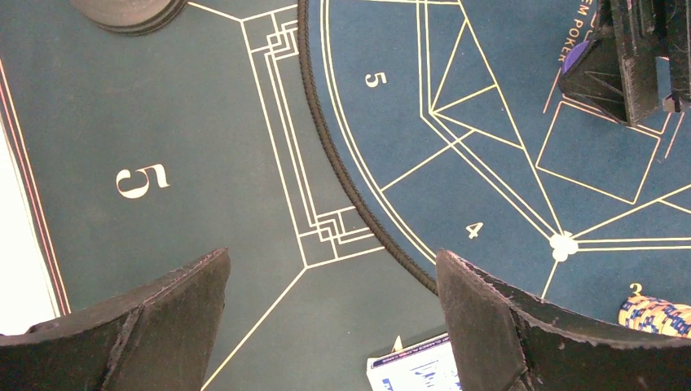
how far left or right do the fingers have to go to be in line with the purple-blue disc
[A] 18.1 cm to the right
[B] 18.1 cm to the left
[A]
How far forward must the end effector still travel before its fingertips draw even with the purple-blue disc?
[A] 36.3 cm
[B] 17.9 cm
[B]
